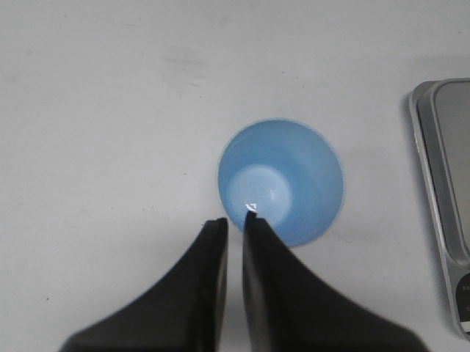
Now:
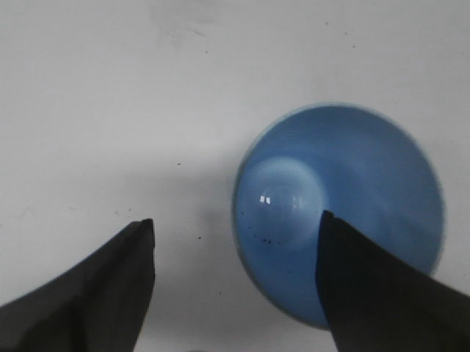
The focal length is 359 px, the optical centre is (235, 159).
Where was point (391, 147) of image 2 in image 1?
[315, 144]
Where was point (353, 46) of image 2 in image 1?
[302, 86]
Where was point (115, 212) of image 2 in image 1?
[143, 209]
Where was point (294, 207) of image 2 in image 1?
[269, 198]
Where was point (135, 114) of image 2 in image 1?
[153, 141]
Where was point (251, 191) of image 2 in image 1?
[237, 189]
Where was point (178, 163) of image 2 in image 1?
[185, 173]
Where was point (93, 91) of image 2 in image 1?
[124, 128]
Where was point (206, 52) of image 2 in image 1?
[200, 97]
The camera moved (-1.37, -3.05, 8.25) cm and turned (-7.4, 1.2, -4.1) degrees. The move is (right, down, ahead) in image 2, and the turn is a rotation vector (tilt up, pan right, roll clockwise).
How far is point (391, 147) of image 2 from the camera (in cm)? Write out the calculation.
Match in image 1: (315, 144)
Lens distortion: small
With the camera's turn undone = (315, 144) rotated by (7.4, -1.2, 4.1) degrees = (311, 103)
Disparity in x = 311 - 391 = -80 px
Pixels from centre = 311 - 235 = 76 px
Depth = (focal length * move right - pixels from centre * move ahead) / disparity = (359 * (-1.37) - 76 * 8.25) / (-80) = (-491.83 - 627) / (-80) = -1118.83 / (-80) = 14.0 cm
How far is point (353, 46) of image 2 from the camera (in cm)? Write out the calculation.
Match in image 1: (302, 86)
Lens distortion: small
With the camera's turn undone = (302, 86) rotated by (7.4, -1.2, 4.1) degrees = (303, 42)
Disparity in x = 303 - 353 = -50 px
Pixels from centre = 303 - 235 = 68 px
Depth = (focal length * move right - pixels from centre * move ahead) / disparity = (359 * (-1.37) - 68 * 8.25) / (-50) = (-491.83 - 561) / (-50) = -1052.83 / (-50) = 21.1 cm
